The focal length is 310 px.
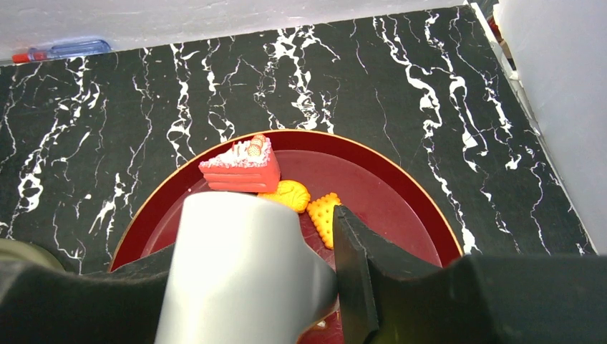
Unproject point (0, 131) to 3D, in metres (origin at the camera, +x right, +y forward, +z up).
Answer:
(-0.344, 0.348, 0.049)

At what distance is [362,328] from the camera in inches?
3.01

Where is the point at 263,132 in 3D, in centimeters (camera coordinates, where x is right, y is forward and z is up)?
(-4.1, 30.8, 4.2)

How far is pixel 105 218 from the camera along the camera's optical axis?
30.6 cm

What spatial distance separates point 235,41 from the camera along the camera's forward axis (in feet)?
1.287

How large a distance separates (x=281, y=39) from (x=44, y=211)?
32.3cm

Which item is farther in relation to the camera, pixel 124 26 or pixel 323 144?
pixel 124 26

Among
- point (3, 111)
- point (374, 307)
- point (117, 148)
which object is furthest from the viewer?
point (3, 111)

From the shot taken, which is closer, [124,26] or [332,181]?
[332,181]

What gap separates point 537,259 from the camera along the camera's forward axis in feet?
0.111

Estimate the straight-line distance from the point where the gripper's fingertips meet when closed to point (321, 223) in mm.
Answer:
140

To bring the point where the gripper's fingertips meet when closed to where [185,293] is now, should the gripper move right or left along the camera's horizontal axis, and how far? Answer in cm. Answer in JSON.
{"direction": "left", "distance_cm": 1.7}

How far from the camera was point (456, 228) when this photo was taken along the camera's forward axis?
0.293 meters

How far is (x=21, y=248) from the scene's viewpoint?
11.01 inches

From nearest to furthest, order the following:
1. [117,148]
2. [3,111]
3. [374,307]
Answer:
[374,307]
[117,148]
[3,111]

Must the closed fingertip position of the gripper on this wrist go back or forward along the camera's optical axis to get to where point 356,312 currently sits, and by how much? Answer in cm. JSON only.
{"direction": "back", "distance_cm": 6.4}

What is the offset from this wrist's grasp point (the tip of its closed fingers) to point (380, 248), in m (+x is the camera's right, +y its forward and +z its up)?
(0.030, -0.059, -0.004)

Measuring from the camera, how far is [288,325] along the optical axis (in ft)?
0.249

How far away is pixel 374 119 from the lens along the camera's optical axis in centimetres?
34.2

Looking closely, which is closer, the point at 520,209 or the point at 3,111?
the point at 520,209

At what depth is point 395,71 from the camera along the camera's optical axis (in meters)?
0.368

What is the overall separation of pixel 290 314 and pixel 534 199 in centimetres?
32.2

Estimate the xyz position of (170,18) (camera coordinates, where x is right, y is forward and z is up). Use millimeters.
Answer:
(-165, 378, 192)

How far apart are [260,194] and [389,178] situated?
0.125m

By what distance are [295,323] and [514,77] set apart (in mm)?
453

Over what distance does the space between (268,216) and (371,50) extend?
35.7 cm

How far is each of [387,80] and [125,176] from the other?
30.8cm
